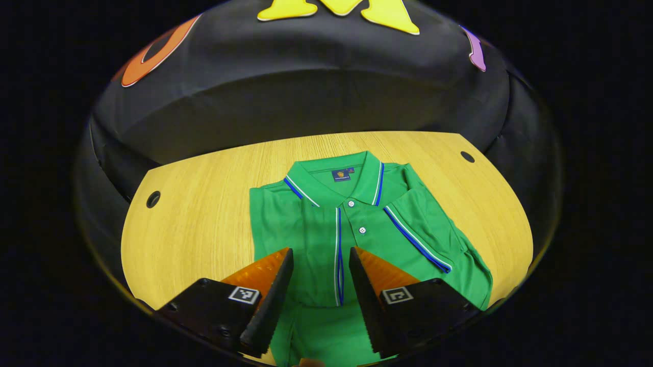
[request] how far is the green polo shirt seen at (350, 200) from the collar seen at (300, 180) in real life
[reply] 8.9 centimetres.
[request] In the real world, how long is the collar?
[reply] 15.9 centimetres.
